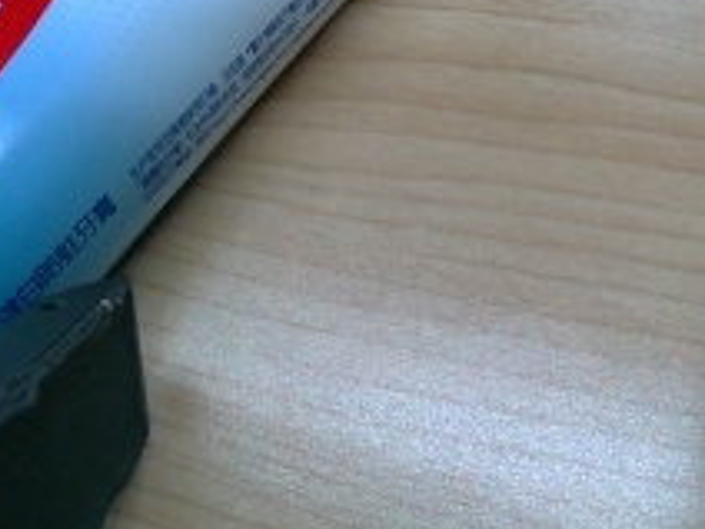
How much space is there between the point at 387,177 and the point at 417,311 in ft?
0.080

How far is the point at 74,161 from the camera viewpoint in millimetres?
94

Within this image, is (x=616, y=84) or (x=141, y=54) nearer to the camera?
(x=141, y=54)

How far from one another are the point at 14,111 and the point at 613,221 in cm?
8.8

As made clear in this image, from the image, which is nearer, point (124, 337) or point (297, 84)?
point (124, 337)

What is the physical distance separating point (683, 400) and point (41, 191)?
0.300ft

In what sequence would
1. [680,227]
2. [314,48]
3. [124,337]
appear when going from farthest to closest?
1. [314,48]
2. [680,227]
3. [124,337]

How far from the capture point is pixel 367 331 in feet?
0.358

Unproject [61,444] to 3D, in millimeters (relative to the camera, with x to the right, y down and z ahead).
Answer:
(-27, 17, 69)

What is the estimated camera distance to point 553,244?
114 millimetres

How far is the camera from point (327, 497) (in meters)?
0.099

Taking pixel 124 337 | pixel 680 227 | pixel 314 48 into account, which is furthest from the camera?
pixel 314 48

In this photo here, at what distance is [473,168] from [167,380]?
0.195 ft

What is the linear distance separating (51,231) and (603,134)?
8.8 cm

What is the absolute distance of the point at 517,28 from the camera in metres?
0.134

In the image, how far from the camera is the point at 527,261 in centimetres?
11.3

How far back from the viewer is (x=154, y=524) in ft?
0.323

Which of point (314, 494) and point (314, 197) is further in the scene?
point (314, 197)

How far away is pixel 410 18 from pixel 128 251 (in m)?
0.067

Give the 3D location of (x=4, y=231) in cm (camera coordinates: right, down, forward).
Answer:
(-4.1, -0.4, 8.8)

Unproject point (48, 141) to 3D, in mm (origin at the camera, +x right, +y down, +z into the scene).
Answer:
(-38, -15, 92)

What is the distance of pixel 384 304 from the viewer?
0.111 metres

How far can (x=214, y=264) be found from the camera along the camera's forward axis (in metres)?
0.115
